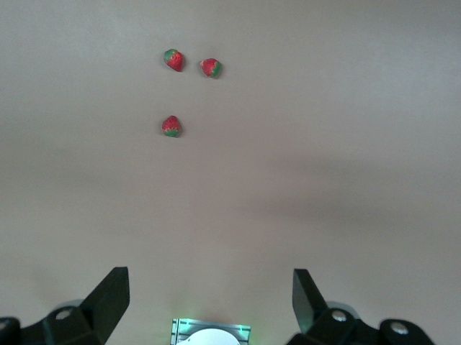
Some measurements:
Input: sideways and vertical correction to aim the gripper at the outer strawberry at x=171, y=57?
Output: 91 mm left / 223 mm up.
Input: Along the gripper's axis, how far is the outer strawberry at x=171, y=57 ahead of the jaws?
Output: 345 mm.
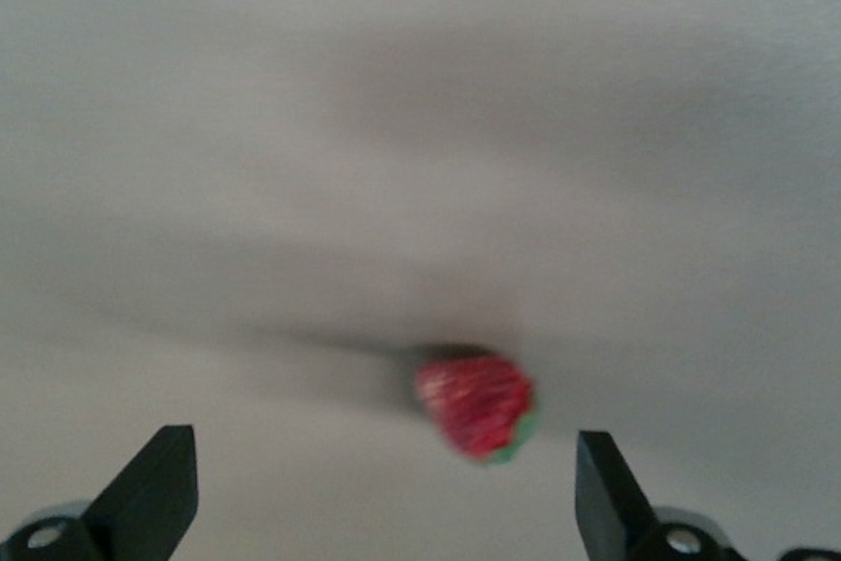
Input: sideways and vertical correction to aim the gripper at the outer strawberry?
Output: 23 mm right / 2 mm up.
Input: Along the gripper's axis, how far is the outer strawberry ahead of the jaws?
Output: 24 mm.
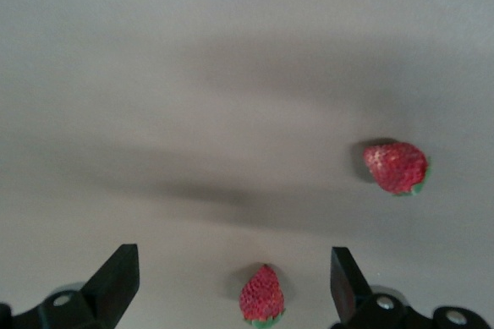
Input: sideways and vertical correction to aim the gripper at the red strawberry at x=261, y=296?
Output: 13 mm right / 56 mm down.
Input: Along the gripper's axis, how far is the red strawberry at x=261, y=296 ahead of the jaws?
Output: 49 mm.
